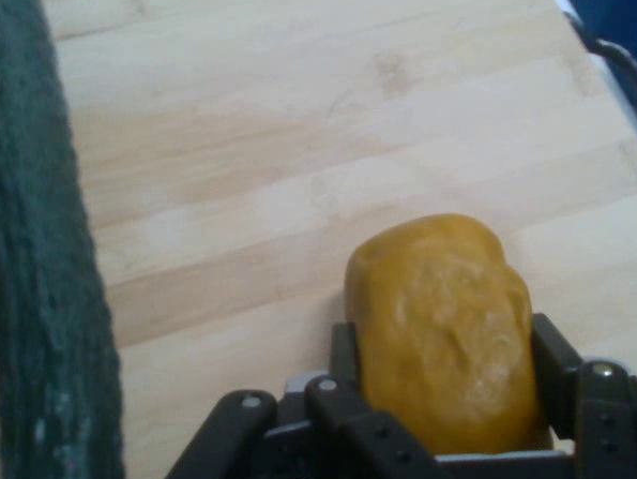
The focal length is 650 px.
Along the camera's viewing axis, the long dark green cucumber at (42, 288) is 7.2 inches out.
From the viewpoint of this photo, the spot at (183, 242) is 9.2 inches away.
The spot at (581, 74) is at a depth of 10.7 inches.
The yellow-brown potato at (434, 278) has a depth from the camera of 6.5 inches.
The camera's distance to the wooden cutting board at (300, 105) comes out to 10.3 inches.
In camera coordinates, the spot at (8, 477) has a depth of 6.6 inches.
The distance between the lens and the spot at (99, 111) is 10.1 inches.
The depth of the spot at (379, 50) is 10.8 inches.
